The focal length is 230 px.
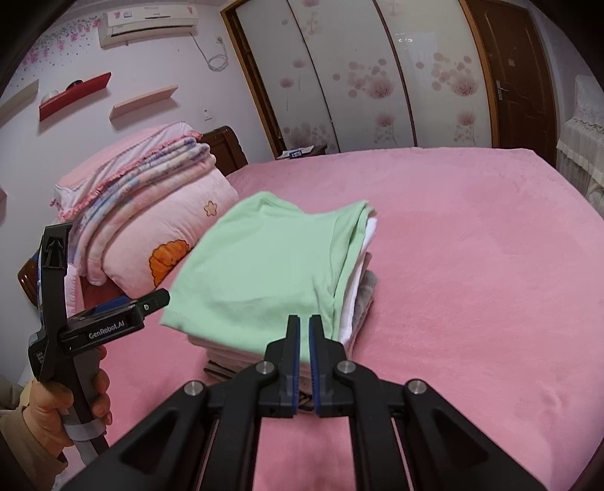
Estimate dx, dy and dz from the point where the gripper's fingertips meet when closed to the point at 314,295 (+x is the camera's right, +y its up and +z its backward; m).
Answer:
(0.009, 0.006, -0.073)

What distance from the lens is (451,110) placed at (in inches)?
48.61

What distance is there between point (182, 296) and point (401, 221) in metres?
0.53

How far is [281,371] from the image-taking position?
0.255ft

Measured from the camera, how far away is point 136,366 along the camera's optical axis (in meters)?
0.42

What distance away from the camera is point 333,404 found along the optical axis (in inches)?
2.48

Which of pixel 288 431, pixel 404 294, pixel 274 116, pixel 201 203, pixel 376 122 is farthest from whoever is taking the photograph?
pixel 274 116

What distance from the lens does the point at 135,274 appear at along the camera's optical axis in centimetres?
59.0

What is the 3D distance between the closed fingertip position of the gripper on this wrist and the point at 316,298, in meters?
0.07

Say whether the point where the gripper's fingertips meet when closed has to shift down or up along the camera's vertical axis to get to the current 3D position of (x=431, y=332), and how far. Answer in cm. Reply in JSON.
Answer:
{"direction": "down", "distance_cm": 7.3}

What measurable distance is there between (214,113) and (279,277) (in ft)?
6.22

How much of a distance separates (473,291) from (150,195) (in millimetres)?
903

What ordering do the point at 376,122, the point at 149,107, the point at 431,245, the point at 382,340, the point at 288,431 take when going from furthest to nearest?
the point at 376,122
the point at 149,107
the point at 431,245
the point at 382,340
the point at 288,431

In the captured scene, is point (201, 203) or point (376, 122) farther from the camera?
point (376, 122)

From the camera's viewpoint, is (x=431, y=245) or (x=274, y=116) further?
(x=274, y=116)

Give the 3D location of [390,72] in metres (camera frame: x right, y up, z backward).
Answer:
(0.678, 1.467, -1.255)

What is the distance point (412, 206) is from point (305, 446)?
2.076 ft

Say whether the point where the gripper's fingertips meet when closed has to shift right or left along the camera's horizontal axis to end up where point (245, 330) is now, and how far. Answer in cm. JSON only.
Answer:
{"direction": "left", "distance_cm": 5.6}

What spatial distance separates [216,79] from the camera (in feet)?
4.67

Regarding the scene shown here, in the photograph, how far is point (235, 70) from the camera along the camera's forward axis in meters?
1.56

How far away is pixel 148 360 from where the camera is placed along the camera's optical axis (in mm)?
428

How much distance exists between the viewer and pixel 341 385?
71mm

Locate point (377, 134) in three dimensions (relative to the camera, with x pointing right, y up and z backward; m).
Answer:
(0.631, 1.073, -1.686)

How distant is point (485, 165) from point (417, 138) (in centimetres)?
104.3

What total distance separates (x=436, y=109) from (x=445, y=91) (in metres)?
0.18

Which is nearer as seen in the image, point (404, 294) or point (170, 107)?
point (404, 294)

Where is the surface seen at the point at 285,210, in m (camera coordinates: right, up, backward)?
(-0.029, 0.081, -0.367)
